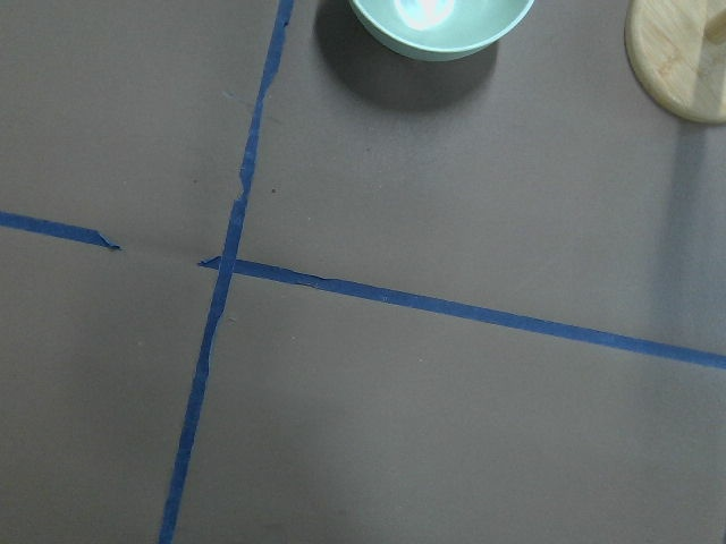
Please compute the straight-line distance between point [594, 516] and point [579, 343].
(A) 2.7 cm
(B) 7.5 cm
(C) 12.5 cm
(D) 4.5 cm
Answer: (C) 12.5 cm
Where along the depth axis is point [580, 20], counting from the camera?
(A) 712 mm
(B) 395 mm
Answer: (B) 395 mm
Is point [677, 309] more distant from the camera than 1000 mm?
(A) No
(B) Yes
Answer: (A) No
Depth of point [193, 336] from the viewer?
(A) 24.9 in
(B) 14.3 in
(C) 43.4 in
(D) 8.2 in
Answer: (B) 14.3 in
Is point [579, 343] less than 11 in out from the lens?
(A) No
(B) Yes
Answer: (A) No
